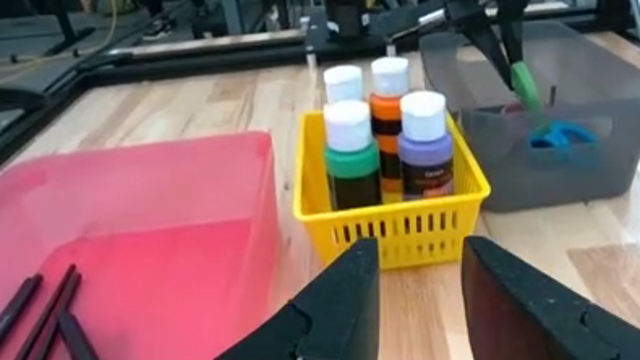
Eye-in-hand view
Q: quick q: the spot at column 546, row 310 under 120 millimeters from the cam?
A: yes
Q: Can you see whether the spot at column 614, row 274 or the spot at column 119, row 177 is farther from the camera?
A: the spot at column 119, row 177
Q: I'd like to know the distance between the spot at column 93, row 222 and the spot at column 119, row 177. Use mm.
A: 46 millimeters
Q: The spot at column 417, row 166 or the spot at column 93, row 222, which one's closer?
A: the spot at column 417, row 166
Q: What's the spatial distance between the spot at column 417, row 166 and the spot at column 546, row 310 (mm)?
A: 245 millimeters
